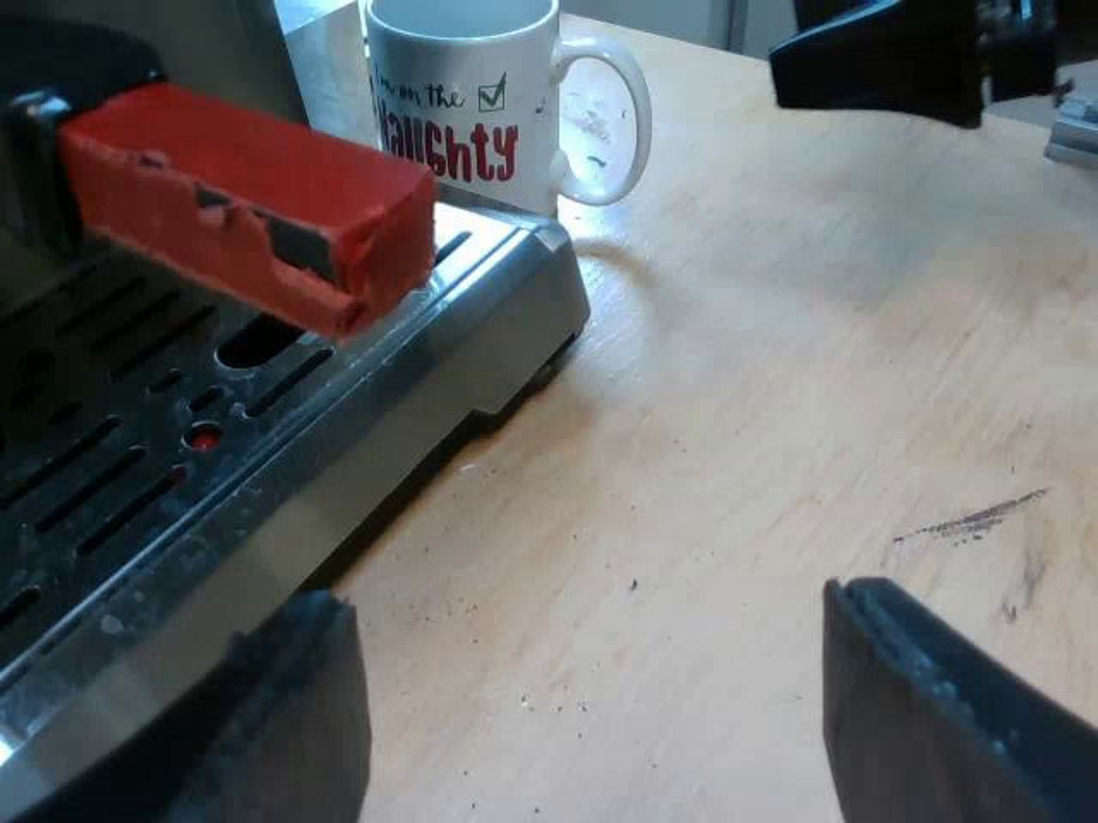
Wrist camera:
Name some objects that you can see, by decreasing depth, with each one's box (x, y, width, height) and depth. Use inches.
1. white mug: [365, 0, 287, 216]; 16.5 in
2. silver espresso machine: [0, 0, 588, 821]; 11.4 in

